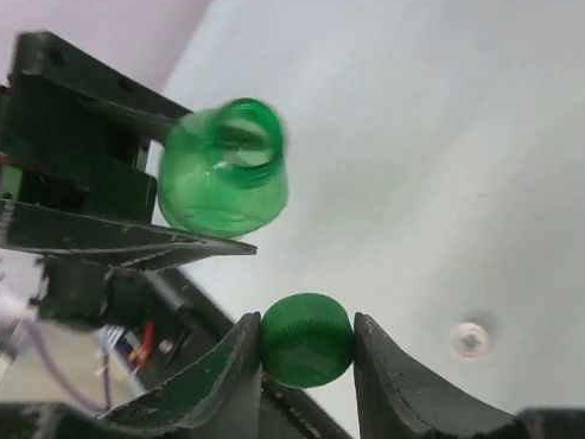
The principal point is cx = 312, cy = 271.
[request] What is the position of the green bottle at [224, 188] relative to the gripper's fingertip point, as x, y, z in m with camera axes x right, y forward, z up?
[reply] (-0.034, 0.037, 0.050)
